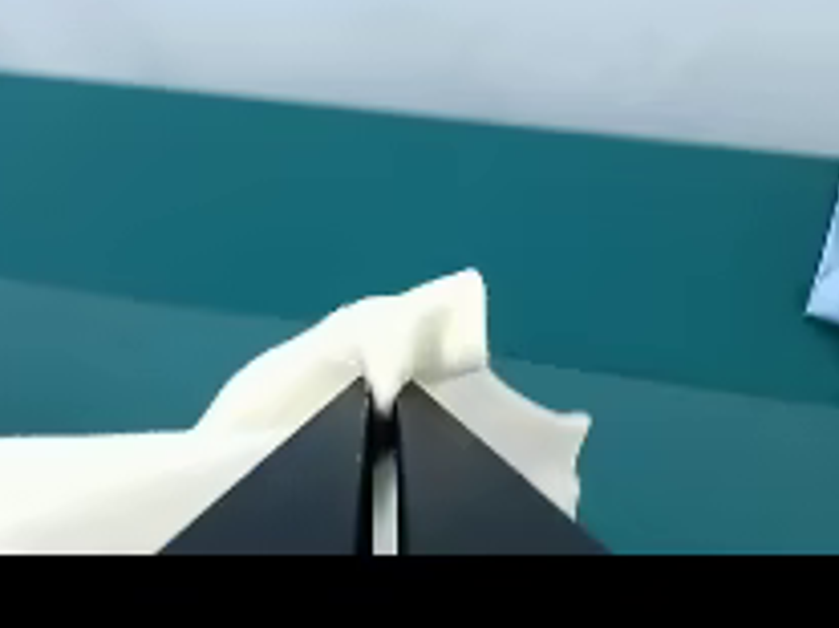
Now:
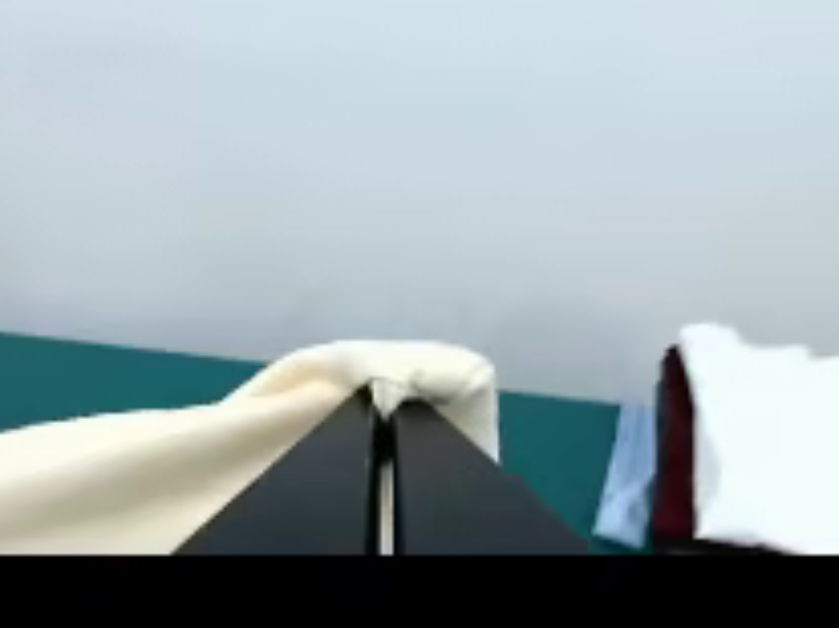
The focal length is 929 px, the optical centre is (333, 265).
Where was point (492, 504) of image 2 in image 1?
on the gripper
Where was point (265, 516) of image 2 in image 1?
on the gripper
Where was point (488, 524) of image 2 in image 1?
on the gripper
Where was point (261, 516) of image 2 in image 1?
on the gripper
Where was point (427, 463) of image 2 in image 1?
on the gripper
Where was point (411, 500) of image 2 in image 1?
on the gripper
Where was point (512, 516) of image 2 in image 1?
on the gripper
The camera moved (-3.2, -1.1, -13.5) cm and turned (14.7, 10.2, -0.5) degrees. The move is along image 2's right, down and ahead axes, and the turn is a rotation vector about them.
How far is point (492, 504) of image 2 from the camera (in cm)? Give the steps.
In image 1: it moves with the camera, so can't triangulate
Depth: about 11.6 cm
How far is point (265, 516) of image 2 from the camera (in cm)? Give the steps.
In image 1: it moves with the camera, so can't triangulate
Depth: about 11.3 cm
